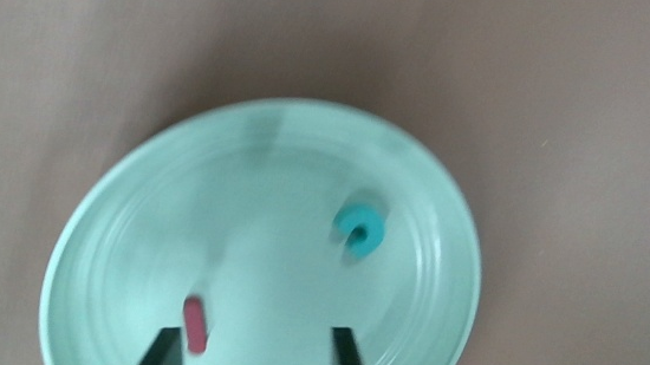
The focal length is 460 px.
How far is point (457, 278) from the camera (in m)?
0.222
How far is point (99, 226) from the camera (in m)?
0.185
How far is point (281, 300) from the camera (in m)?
0.223
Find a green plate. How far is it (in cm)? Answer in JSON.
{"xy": [219, 210], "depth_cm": 20.3}
